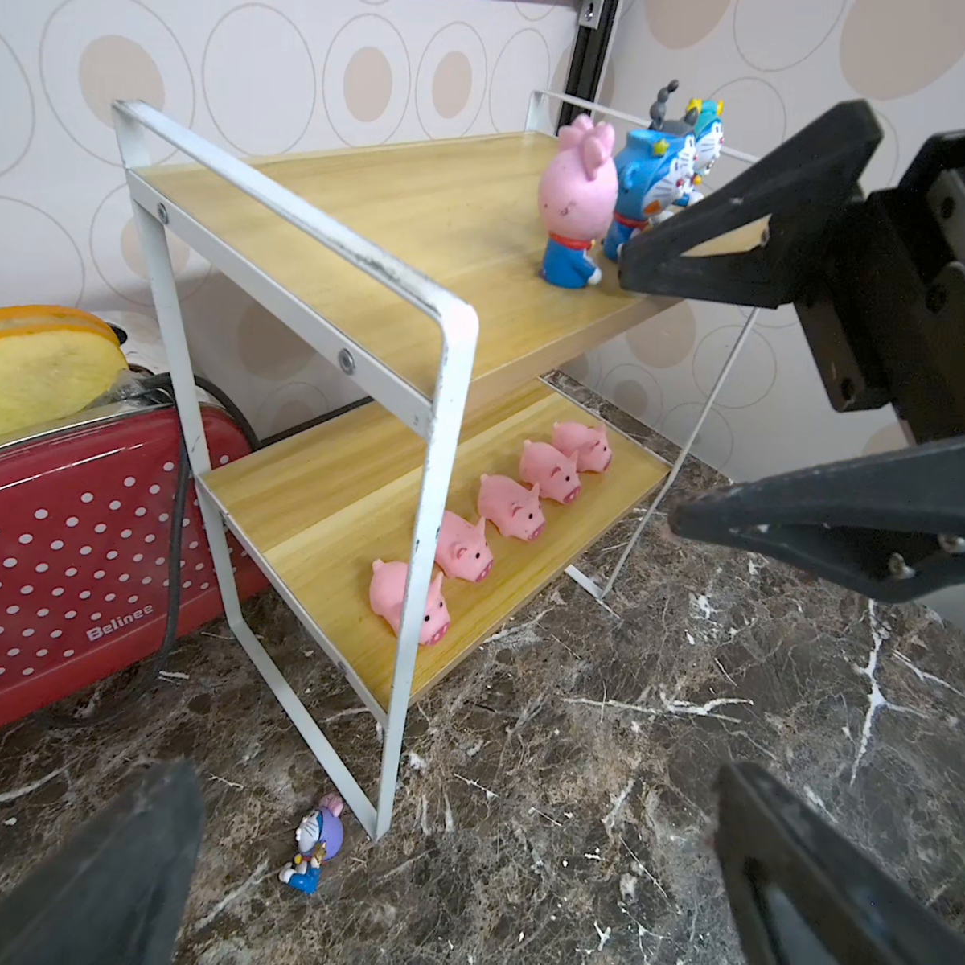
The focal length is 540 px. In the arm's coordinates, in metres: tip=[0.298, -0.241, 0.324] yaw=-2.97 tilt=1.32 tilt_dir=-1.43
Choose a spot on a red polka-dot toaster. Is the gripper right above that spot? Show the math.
Red polka-dot toaster: at (23, 576)
Spot straight below the gripper: below the image
Error right in the image ~ -0.240 m
Error up in the image ~ 0.172 m
Image right, in the arm's axes = (cos(yaw), sin(yaw)) = (cos(-2.97), sin(-2.97)) = (-0.985, -0.171)
Image up, in the arm's axes = (-sin(yaw), cos(yaw)) = (0.171, -0.985)
Move = error right * image right + error up * image up = -0.240 * (-0.985, -0.171) + 0.172 * (0.171, -0.985) = (0.266, -0.128) m
New position = tip + move = (0.298, -0.241) + (0.266, -0.128) = (0.564, -0.369) m
Distance to move = sqrt(0.266**2 + (-0.128)**2) = 0.295 m
Lined up (within 0.02 m)? 0.295 >= 0.02, so no
